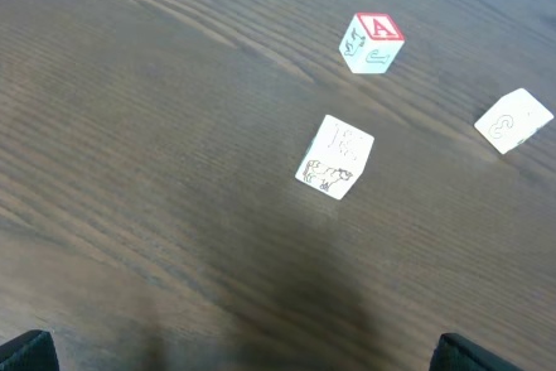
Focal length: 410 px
Question: A vertical partition drawn in the image halfway between the cube at (518, 115) and the block at (333, 164) splits the picture in two. Which part holds the cube at (518, 115): right or left? Format: JSON
Answer: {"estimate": "right"}

Question: If this photo were printed on thin paper and viewed through the back against a light, would the cube at (518, 115) appear to the left or right of the block at (333, 164)? Format: JSON
Answer: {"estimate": "left"}

